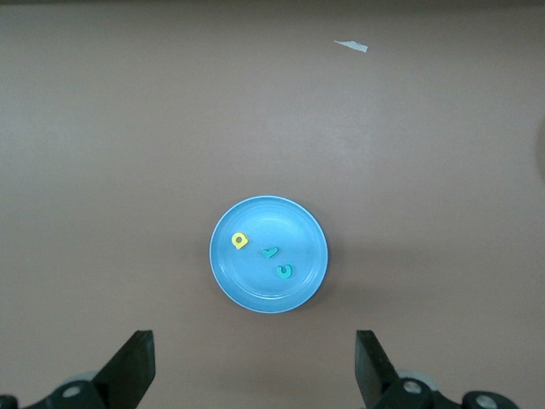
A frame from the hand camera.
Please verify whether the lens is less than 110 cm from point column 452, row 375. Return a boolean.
True
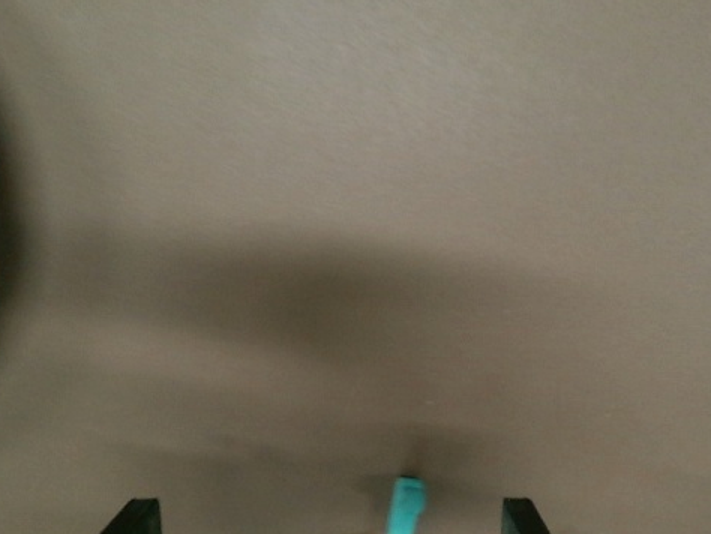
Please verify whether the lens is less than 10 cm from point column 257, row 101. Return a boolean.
False
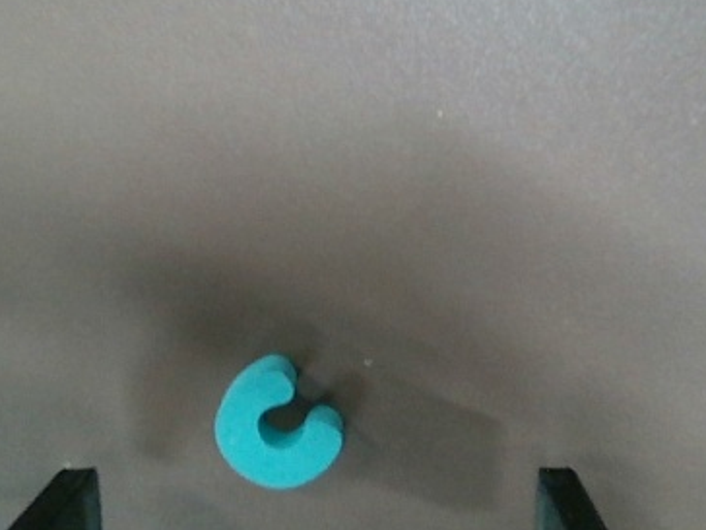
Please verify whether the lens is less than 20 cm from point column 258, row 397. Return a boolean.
True
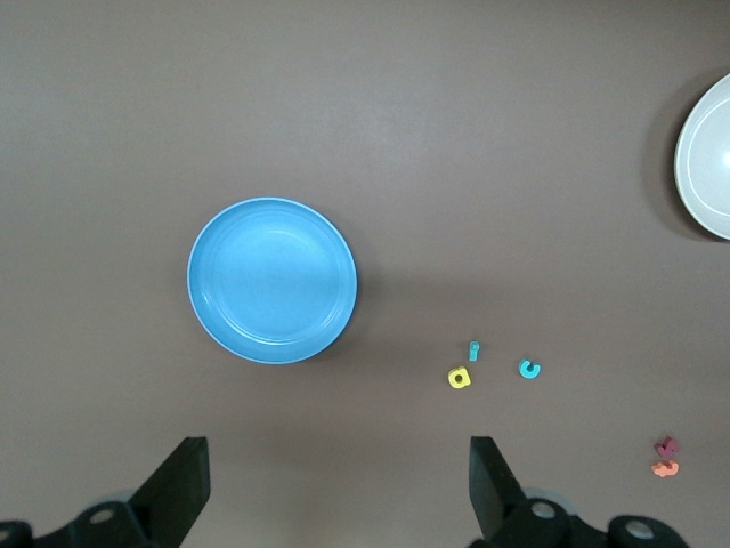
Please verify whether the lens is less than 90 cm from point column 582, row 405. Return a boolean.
True
